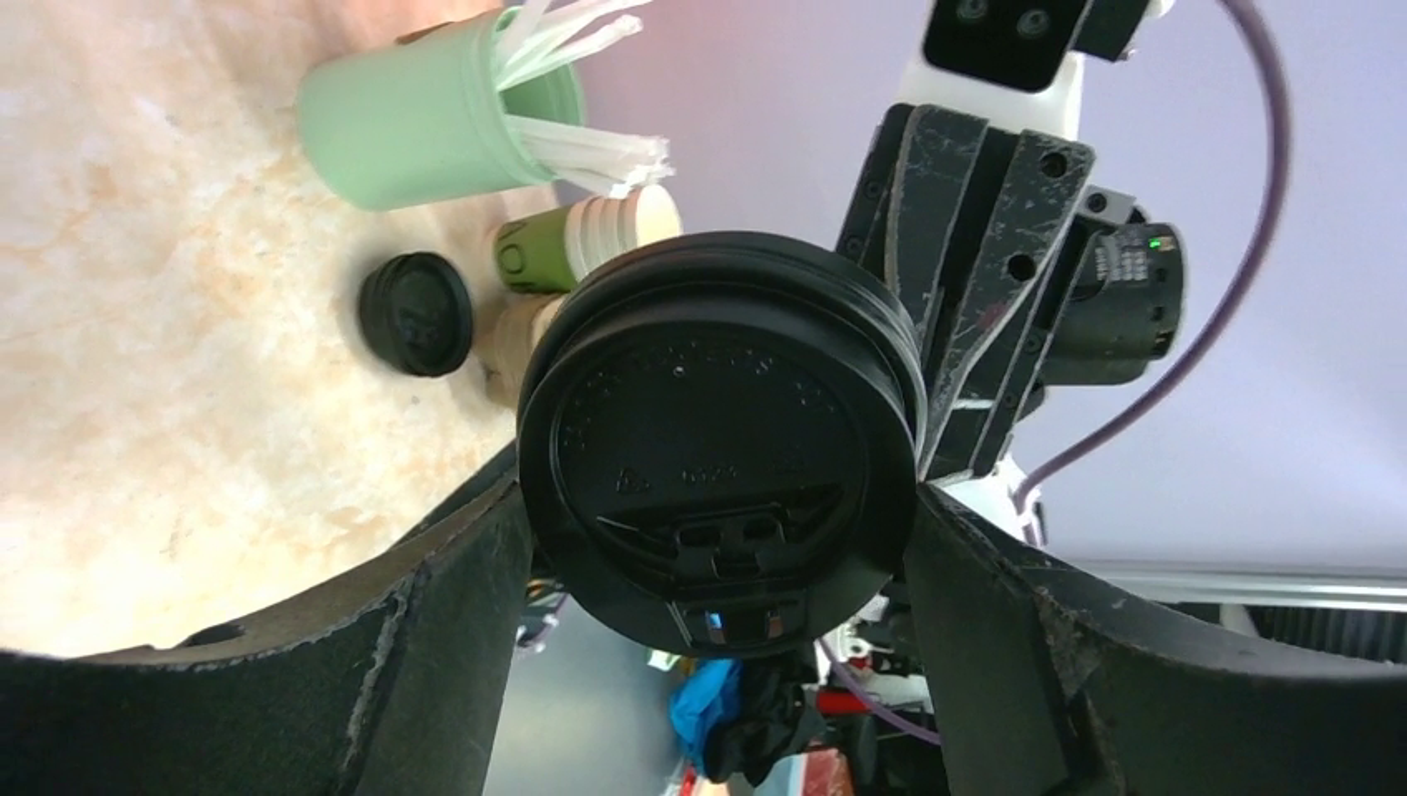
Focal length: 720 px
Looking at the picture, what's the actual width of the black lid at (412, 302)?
Approx. 8.6 centimetres.
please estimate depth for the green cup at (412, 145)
Approx. 45.9 centimetres.
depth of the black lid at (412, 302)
Approx. 52.0 centimetres.
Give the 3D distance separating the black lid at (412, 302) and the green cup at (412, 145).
Approx. 11.4 centimetres.
